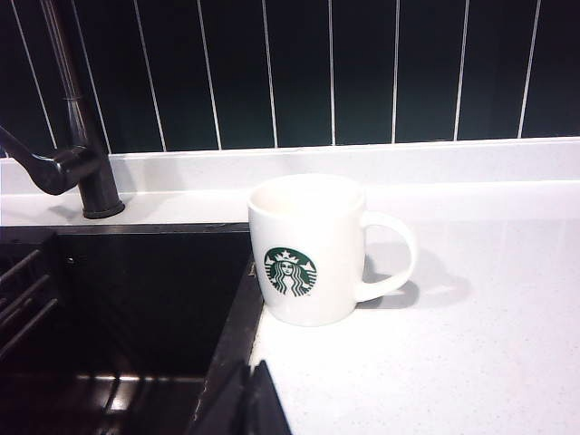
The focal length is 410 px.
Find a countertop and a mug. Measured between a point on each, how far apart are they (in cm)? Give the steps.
Countertop: at (471, 344), depth ≈ 27.7 cm
Mug: at (308, 249), depth ≈ 27.1 cm
Offset across the image ≈ 12.6 cm
Depth offset = 27.7 - 27.1 = 0.6 cm
Straight-line distance = √(offset across the image² + depth offset²) = √(12.6² + 0.6²) = 12.6 cm
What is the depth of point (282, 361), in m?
0.274
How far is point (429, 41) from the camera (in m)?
0.486
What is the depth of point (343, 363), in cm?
26.8
